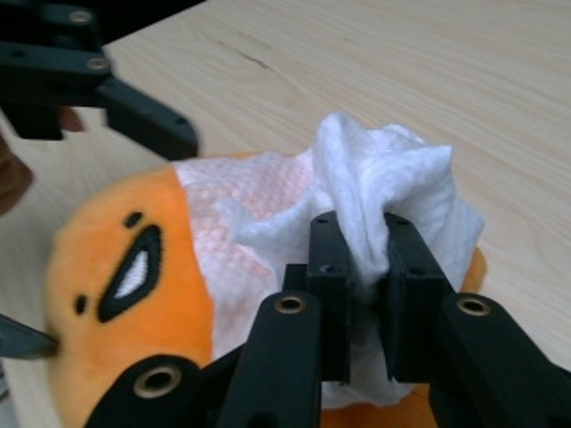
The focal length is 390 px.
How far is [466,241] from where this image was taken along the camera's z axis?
12.3 cm

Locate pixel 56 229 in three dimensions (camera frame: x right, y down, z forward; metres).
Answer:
(-0.150, 0.010, 0.268)

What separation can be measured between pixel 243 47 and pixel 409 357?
0.38 metres

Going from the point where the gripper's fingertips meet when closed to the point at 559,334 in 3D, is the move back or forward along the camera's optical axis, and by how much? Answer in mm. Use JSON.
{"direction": "forward", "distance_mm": 50}

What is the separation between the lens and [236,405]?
0.05 metres

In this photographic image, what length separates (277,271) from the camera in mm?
102

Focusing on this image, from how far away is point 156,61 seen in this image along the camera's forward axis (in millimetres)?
404

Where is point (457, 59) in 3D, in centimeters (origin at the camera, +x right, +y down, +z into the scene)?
(14.4, -12.9, 31.2)

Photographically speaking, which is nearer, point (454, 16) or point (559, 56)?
point (559, 56)

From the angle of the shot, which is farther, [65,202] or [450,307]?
[65,202]

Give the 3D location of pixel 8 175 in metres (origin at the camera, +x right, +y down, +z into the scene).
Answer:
(-0.110, -0.015, 0.163)

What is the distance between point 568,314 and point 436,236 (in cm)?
10.7

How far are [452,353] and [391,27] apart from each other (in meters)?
0.38

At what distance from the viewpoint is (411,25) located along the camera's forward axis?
1.190 ft

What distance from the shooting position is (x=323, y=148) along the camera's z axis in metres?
0.10

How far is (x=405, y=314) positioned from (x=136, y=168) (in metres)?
0.27

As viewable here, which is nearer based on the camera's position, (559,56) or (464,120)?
(464,120)

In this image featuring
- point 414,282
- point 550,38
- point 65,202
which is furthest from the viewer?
point 550,38

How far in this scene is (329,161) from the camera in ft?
0.33

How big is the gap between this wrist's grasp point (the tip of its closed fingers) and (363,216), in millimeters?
19

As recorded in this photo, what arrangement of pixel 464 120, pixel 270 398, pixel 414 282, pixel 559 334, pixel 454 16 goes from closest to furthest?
pixel 270 398 < pixel 414 282 < pixel 559 334 < pixel 464 120 < pixel 454 16

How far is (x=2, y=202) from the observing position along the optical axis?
17.0cm

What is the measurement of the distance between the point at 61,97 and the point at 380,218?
0.12m

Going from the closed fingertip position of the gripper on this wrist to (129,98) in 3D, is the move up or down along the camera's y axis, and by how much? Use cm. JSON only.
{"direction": "up", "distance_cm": 5.0}

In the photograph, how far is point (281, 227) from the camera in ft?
0.33

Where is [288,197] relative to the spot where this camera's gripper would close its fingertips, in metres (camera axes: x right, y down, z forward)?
(-0.018, -0.014, 0.005)

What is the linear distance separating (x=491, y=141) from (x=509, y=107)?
0.04m
